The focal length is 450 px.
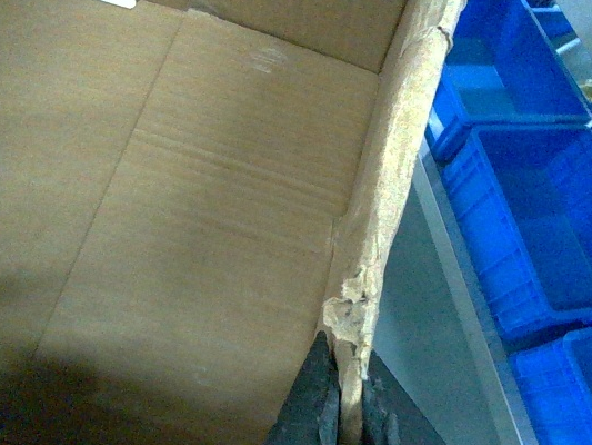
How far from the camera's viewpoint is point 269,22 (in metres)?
0.33

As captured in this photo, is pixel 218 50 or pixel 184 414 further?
pixel 218 50

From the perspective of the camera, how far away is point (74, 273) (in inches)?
9.97

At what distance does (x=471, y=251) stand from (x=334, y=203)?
73.1 cm

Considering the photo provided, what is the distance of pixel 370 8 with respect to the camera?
0.29 metres

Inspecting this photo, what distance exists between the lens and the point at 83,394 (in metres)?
0.23

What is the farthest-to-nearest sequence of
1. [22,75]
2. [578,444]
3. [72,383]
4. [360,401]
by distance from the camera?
[578,444], [22,75], [72,383], [360,401]

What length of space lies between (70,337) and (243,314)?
0.10 metres

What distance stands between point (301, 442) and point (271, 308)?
0.645 ft

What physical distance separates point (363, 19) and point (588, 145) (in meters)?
0.87

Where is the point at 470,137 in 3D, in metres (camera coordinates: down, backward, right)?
(-0.173, -0.916, 0.357)

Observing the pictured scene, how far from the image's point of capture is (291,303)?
0.26m

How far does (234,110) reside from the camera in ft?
1.02

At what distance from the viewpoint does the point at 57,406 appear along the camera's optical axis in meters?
0.23

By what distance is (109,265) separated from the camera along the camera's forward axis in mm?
257

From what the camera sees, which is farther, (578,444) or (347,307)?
(578,444)

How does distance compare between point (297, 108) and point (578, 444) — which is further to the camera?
point (578, 444)

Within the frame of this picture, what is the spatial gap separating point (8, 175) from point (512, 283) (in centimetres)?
79.9

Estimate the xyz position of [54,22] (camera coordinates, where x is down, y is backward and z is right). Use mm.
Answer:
(-142, -322, -172)

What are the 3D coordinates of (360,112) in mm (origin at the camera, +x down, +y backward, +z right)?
(-78, -323, 46)

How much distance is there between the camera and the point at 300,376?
0.257 ft

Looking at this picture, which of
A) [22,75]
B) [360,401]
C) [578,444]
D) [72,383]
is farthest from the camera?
[578,444]

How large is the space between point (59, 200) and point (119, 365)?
0.11 meters
